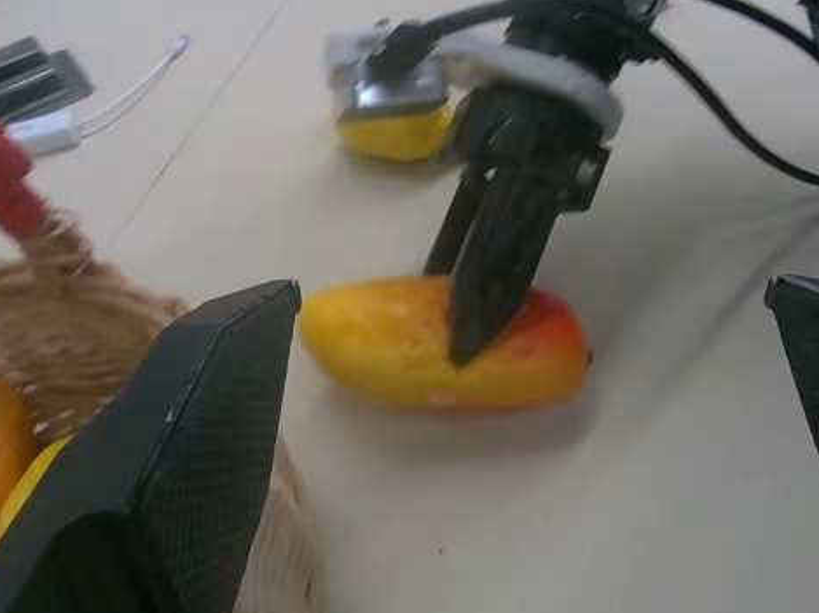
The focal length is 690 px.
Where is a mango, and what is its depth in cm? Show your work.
Pixel: (376, 334)
Edges: (439, 407), (446, 280)
Apparent size = sqrt((446 - 439)^2 + (407 - 280)^2) = 127 px
Actual size ≈ 4.9 cm
Distance = focal length * actual size / apparent size = 690 * 4.9 / 127 = 26.6 cm
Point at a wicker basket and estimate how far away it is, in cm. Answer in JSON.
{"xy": [49, 322], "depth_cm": 25.4}
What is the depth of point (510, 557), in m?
0.252
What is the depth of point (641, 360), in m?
0.298
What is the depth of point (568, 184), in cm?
25.3
